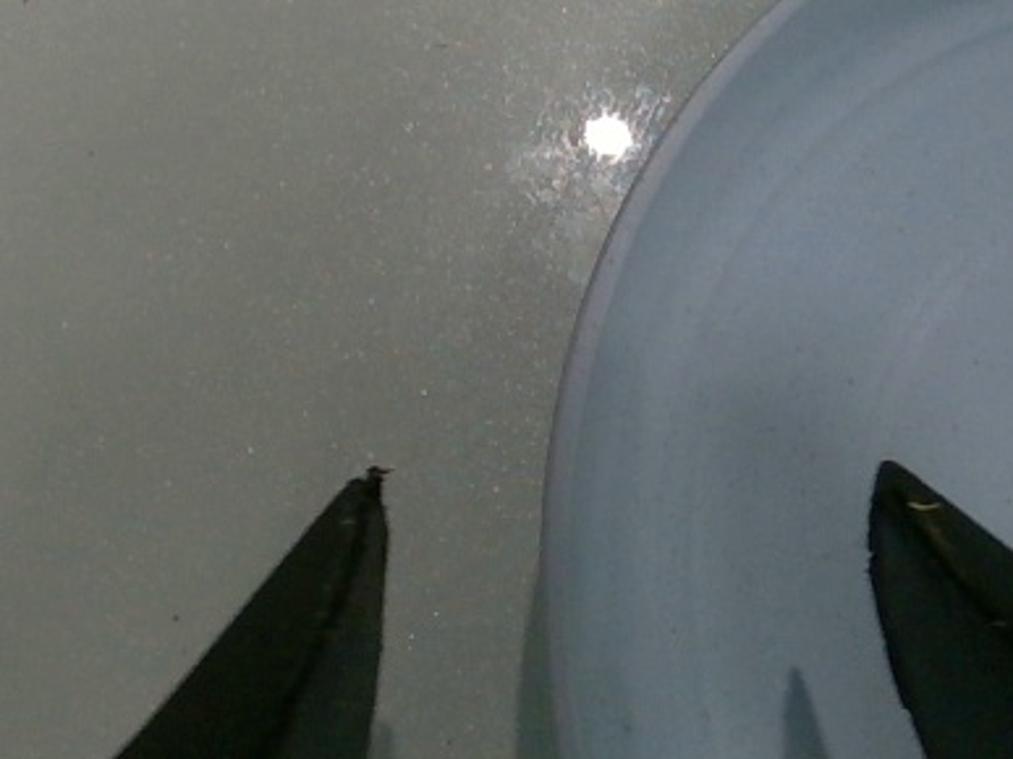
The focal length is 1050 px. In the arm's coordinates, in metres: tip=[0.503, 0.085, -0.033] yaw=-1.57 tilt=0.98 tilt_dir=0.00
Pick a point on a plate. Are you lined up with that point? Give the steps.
Plate: pixel (988, 226)
Spot straight below the gripper: (577, 508)
Error right in the picture ≈ 0.060 m
Error up in the picture ≈ 0.042 m
Picture right, in the arm's axes = (cos(yaw), sin(yaw)) = (cos(-1.57), sin(-1.57)) = (0.001, -1.000)
Picture up, in the arm's axes = (-sin(yaw), cos(yaw)) = (1.000, 0.001)
Move = error right × picture right + error up × picture up = 0.060 × (0.001, -1.000) + 0.042 × (1.000, 0.001) = (0.042, -0.060) m
Goal = tip + move = (0.503, 0.085) + (0.042, -0.060) = (0.545, 0.025) m
Distance to move = √(0.042² + (-0.060)²) = 0.073 m
Lined up (within 0.02 m)? 0.073 ≥ 0.02, so no
